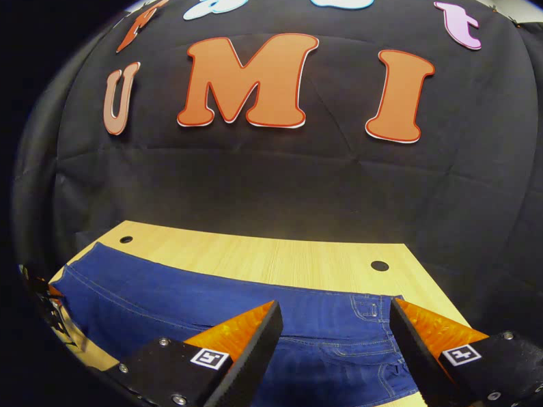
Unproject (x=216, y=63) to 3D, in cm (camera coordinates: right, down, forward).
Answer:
(-16.0, -36.6, 40.7)

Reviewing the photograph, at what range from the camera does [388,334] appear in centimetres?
28.1

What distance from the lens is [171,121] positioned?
479 millimetres

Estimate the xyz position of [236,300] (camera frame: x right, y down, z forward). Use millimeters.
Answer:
(-80, 214, 394)

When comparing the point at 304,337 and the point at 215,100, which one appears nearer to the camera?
the point at 304,337

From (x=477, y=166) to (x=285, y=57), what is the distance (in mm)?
617

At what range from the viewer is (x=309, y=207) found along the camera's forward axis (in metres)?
0.560

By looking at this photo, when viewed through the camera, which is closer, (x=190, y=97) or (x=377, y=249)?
(x=190, y=97)

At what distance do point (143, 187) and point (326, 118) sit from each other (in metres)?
0.539

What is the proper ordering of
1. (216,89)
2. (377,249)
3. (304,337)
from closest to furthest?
(304,337) → (216,89) → (377,249)

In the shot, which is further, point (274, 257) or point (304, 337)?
point (274, 257)

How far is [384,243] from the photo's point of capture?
0.608 meters

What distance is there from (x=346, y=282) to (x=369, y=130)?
0.410m

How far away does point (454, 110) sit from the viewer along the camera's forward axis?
1.222 ft

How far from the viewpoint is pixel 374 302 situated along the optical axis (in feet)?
1.232

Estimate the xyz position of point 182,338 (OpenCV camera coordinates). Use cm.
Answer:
(-17.7, 25.5, 29.0)

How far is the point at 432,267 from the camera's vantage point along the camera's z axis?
58.2cm

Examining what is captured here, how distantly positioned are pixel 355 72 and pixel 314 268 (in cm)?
54.5

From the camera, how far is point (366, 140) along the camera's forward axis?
1.491 ft

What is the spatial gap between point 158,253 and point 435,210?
82.3 cm

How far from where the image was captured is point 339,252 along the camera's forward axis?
0.588 meters

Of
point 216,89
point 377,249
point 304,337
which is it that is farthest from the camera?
point 377,249

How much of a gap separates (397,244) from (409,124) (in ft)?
1.383
